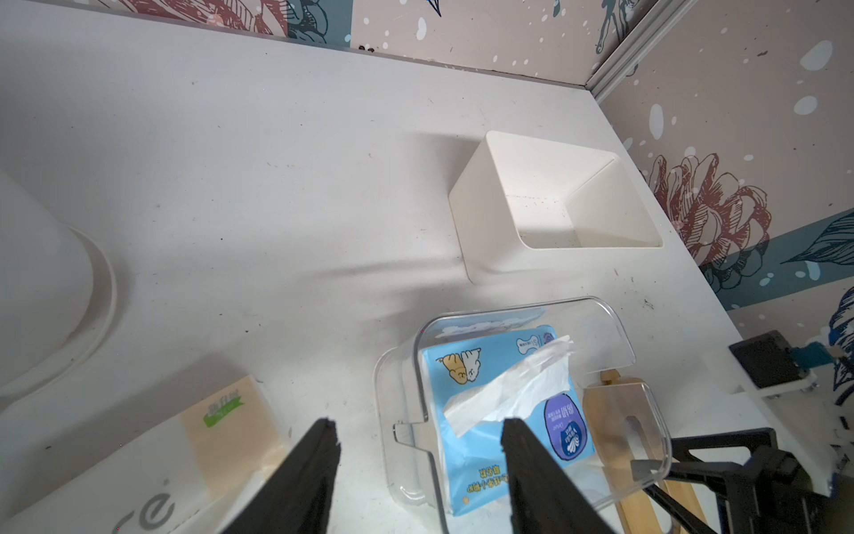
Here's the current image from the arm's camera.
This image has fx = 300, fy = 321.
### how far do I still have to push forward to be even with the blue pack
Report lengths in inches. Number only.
4.2

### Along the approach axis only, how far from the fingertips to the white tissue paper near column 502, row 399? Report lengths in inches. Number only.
2.7

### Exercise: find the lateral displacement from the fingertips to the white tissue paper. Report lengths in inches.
right: 2.0

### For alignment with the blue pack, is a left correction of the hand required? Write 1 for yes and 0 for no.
0

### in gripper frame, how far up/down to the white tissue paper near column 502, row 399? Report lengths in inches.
down: 2.7

